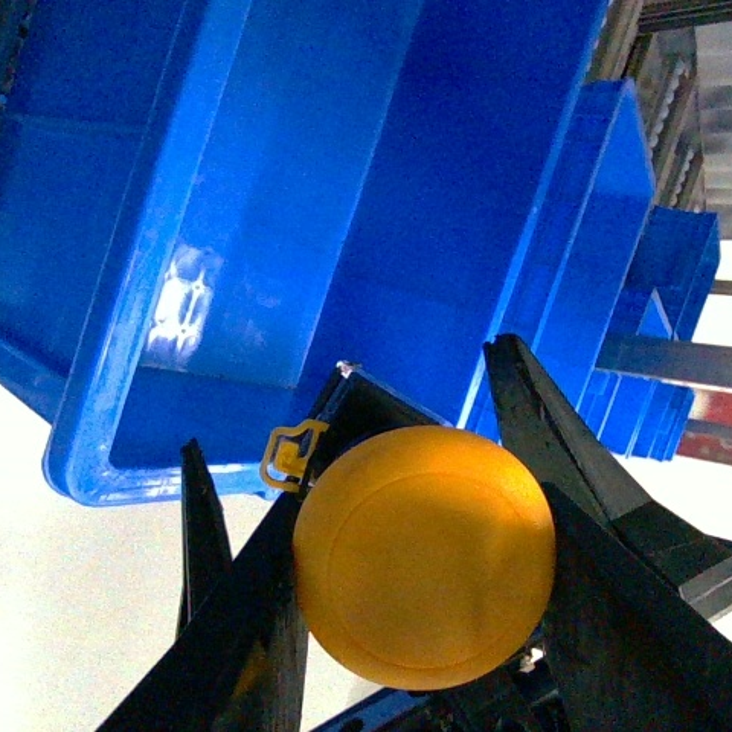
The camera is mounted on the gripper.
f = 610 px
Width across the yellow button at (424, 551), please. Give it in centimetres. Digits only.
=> 3.5
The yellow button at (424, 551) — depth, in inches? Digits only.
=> 3.2
